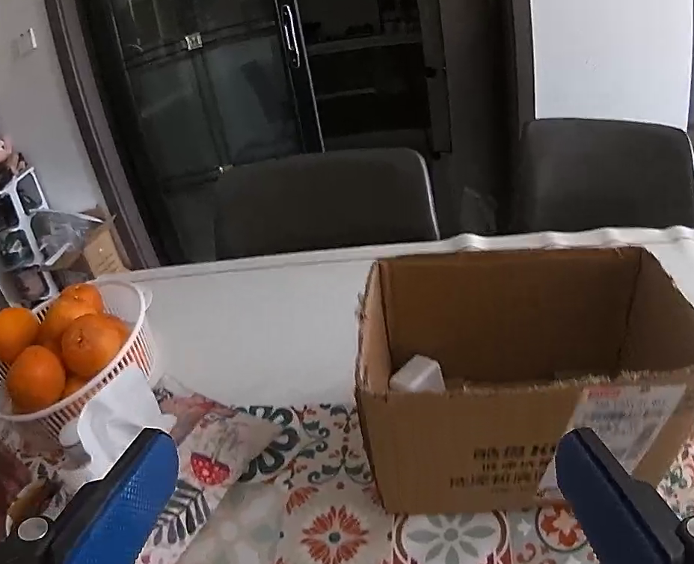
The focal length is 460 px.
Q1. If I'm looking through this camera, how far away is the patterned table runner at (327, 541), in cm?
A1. 32.9 cm.

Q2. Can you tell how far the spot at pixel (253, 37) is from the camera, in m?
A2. 1.354 m.

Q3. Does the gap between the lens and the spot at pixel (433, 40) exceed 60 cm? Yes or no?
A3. Yes.

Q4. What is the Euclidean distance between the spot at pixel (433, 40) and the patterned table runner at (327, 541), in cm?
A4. 155.9 cm.

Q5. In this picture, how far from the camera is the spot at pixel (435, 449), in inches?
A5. 10.8 in.

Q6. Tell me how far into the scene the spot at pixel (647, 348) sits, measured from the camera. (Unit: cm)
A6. 32.7 cm.

